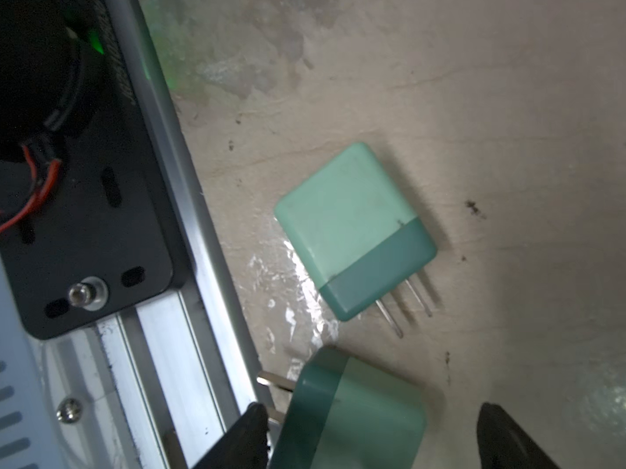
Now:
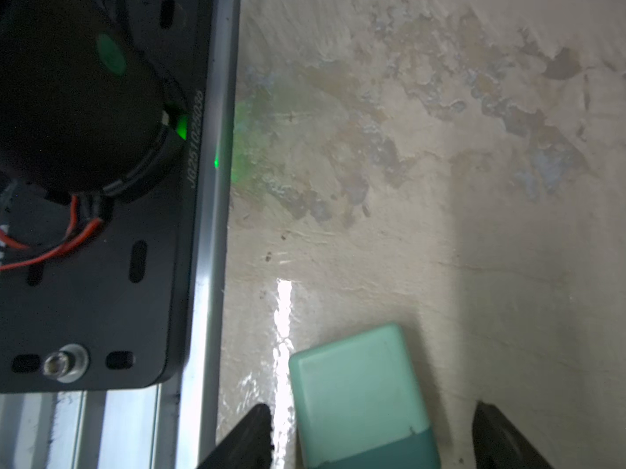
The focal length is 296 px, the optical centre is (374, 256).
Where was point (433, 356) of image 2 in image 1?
[414, 177]
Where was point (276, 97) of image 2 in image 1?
out of view
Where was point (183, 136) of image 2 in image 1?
[101, 51]
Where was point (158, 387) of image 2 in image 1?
[180, 296]
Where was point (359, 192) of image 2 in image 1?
[295, 47]
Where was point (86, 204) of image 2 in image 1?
[38, 149]
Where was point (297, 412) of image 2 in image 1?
[297, 250]
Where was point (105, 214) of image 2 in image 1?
[62, 155]
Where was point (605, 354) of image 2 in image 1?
[580, 114]
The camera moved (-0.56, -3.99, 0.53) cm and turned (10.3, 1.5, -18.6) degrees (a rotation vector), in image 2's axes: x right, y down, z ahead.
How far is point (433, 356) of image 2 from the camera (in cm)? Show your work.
In image 1: (414, 177)
Lens distortion: small, but non-square pixels can throw off triangulation
Depth by eye: about 12.0 cm
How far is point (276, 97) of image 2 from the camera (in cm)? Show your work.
In image 1: out of view, so can't triangulate
Depth by eye: about 14.4 cm
